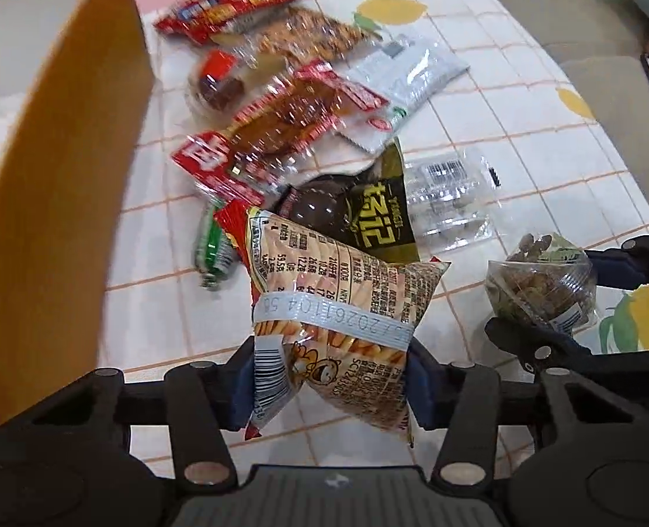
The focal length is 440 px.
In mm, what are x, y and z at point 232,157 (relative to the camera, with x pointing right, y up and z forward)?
(-52, 59, 236)

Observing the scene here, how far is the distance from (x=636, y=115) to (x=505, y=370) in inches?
12.21

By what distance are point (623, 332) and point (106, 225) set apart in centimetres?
32.6

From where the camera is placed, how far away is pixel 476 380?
0.310 ft

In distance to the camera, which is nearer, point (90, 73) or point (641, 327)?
point (90, 73)

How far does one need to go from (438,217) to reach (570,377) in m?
0.17

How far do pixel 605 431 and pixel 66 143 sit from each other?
0.22m

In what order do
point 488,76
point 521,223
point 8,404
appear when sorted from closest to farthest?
1. point 8,404
2. point 521,223
3. point 488,76

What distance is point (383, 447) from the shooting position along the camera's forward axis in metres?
0.20

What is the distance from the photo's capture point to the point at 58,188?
0.17 m

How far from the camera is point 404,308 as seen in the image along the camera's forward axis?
0.14 m

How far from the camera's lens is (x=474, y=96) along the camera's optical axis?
0.30m

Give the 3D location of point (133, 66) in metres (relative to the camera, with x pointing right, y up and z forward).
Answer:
(-0.125, 0.126, 0.242)

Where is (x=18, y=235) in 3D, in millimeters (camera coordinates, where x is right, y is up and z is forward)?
(-118, 9, 138)

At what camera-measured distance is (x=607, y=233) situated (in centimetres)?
26.1

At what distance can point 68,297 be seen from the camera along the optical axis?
18.0cm

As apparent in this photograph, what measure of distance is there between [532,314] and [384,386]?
0.08 m

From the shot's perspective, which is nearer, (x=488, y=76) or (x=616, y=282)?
(x=616, y=282)

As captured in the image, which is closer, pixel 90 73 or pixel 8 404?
pixel 8 404

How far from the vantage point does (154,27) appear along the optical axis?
0.32 meters

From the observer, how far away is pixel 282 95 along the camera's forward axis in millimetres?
262

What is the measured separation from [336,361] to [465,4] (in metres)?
0.38

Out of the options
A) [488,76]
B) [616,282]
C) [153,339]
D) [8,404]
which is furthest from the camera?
[488,76]
